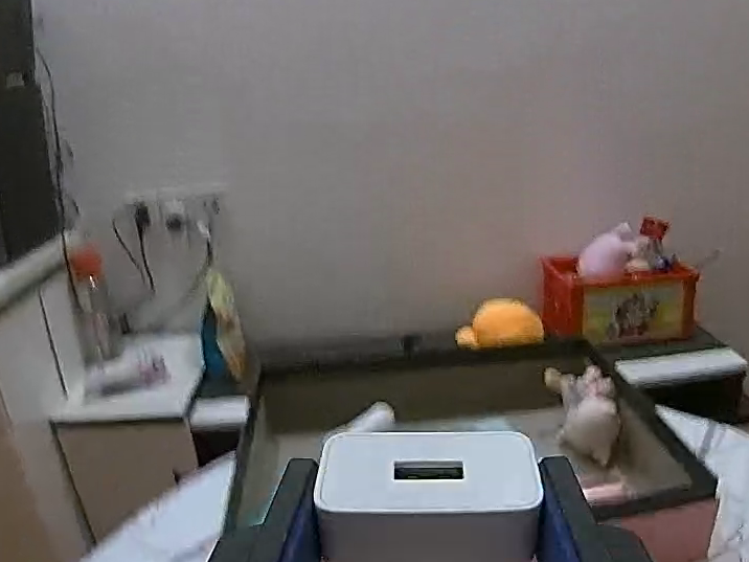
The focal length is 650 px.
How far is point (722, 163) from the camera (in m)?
1.50
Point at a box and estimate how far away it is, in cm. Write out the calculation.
Location: (637, 307)
Edge pixels: (614, 343), (619, 275)
Size in pixels = √((619 − 614)² + (343 − 275)²) = 68 px
True size ≈ 15.0 cm
Distance = focal length × true size ÷ size in pixels = 650 × 15.0 ÷ 68 = 143.4 cm
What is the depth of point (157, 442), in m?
1.14
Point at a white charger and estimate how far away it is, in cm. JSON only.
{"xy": [428, 519], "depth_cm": 10.0}
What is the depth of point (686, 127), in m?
1.47
